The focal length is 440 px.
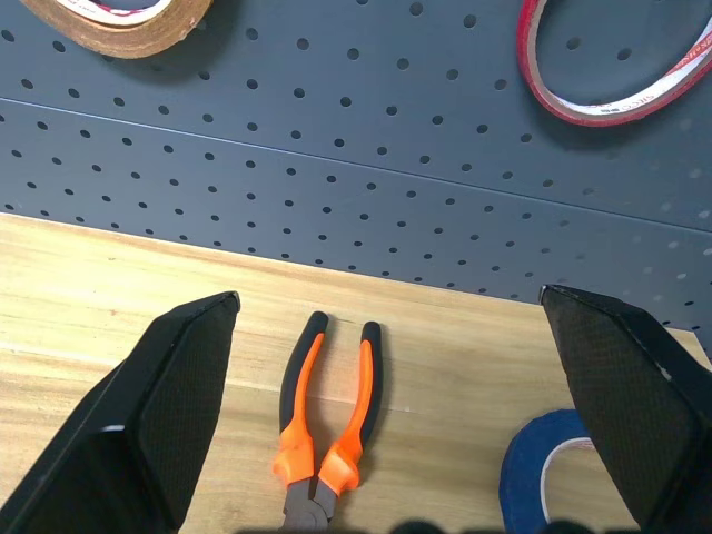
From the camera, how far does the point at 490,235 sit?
0.941 feet

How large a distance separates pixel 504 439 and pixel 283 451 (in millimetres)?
132

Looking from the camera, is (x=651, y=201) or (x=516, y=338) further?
(x=516, y=338)

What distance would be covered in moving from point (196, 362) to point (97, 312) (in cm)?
24.0

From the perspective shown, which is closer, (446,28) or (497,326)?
(446,28)

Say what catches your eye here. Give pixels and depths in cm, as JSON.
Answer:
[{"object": "blue tape", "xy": [542, 464], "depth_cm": 23.2}]

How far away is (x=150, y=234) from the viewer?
0.319 metres

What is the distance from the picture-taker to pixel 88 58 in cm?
22.6

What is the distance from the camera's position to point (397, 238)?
296mm

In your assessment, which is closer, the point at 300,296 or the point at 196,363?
the point at 196,363

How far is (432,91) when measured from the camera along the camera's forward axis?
8.74 inches

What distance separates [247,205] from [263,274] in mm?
56

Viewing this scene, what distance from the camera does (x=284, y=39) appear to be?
0.687 ft

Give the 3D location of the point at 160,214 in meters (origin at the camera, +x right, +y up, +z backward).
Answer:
(-0.131, 0.036, -0.300)

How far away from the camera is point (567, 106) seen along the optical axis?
0.207 m

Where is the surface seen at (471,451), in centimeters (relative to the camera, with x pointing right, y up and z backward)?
(6.9, -10.6, -25.2)

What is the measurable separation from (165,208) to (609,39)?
0.878 ft

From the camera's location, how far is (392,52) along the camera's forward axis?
210 mm
